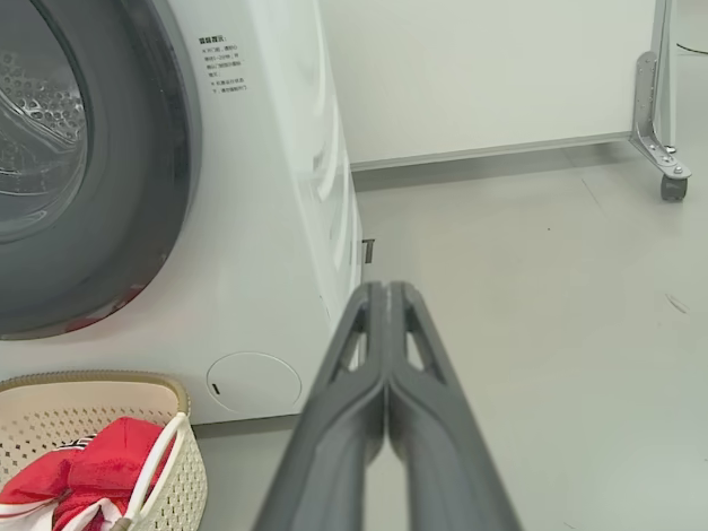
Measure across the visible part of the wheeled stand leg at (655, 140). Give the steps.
Physical span ~ 26.2 cm
Opposite edges: (636, 72), (673, 201)
Apparent span = sqrt((673 - 636)**2 + (201 - 72)**2) = 134 px
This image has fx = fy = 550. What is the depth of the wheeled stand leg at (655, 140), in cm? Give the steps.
Distance from the camera = focal length * physical span / apparent span = 550 * 26.2 / 134 = 107.5 cm
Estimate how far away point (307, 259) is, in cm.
57.6
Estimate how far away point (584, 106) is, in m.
1.096
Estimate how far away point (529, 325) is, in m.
0.826
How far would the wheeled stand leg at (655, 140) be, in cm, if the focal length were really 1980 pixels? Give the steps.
Distance from the camera = focal length * physical span / apparent span = 1980 * 26.2 / 134 = 387.1 cm
